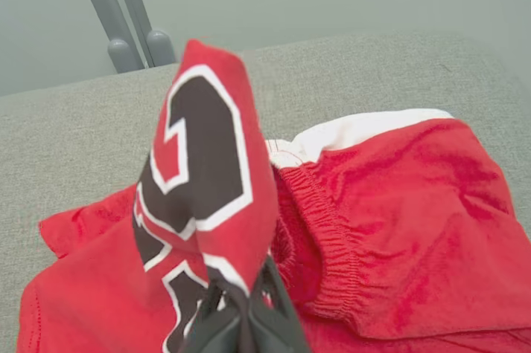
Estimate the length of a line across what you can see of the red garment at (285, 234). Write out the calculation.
Actual size ≈ 30.0 cm
Edge pixels: (21, 301), (504, 179)
Apparent size = sqrt((504 - 21)^2 + (301 - 179)^2) = 498 px
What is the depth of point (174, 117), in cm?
9.5
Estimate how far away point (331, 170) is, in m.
0.222
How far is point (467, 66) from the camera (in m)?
0.331
